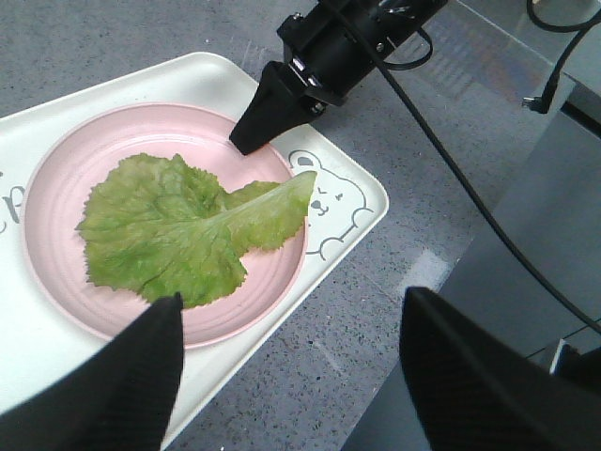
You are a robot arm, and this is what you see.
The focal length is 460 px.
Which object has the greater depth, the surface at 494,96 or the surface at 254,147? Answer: The surface at 494,96.
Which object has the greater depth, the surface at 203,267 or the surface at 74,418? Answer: The surface at 203,267.
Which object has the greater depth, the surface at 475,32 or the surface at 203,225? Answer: The surface at 475,32.
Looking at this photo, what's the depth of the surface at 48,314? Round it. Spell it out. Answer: Thirty centimetres.
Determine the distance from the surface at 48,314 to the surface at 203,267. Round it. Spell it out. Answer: Ten centimetres.
